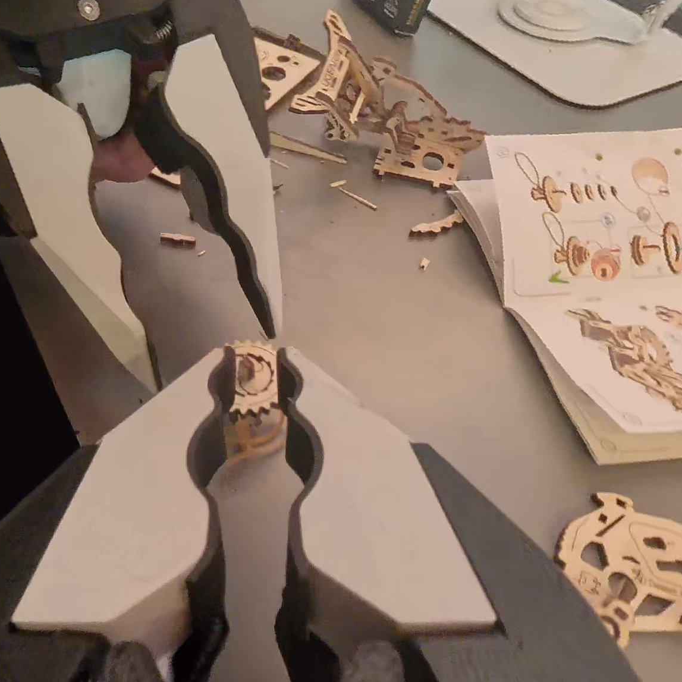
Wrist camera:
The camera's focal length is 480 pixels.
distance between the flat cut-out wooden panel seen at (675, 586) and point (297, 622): 0.135m
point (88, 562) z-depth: 0.061m
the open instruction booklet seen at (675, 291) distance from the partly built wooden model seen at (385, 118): 0.184m
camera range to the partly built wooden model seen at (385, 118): 0.314m
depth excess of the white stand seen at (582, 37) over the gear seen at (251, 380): 0.295m
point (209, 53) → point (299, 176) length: 0.140m
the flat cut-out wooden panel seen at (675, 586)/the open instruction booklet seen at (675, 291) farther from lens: The open instruction booklet
